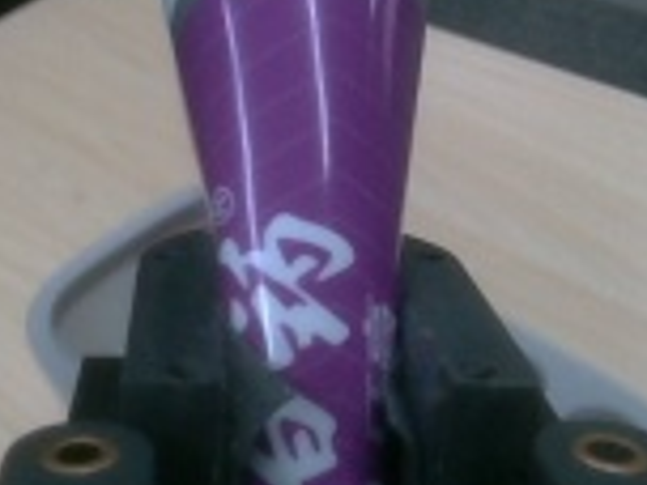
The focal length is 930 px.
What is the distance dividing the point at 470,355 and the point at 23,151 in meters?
0.412

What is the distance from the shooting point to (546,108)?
448 millimetres

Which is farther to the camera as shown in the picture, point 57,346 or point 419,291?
point 57,346

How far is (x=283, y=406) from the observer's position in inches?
3.30

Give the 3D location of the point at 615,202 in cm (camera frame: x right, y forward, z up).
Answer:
(11.8, 39.9, 1.7)

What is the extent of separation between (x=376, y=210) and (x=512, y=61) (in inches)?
16.01

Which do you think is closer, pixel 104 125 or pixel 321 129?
pixel 321 129

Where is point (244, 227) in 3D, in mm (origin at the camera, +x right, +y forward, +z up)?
(-8, 87, 1)

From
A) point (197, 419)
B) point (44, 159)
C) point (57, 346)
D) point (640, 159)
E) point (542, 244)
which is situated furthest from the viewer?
point (44, 159)

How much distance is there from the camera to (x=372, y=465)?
0.276 feet

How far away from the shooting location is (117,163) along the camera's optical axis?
44.2 centimetres

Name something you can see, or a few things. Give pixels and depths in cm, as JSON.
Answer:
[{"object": "toothpaste tube", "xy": [304, 74], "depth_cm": 8.7}]

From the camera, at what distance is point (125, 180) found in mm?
430

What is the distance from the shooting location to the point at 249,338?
0.086m

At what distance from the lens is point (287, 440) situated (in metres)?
0.083

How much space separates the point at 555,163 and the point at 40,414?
242 millimetres

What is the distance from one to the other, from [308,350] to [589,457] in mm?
25

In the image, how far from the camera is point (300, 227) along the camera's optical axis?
0.086 m
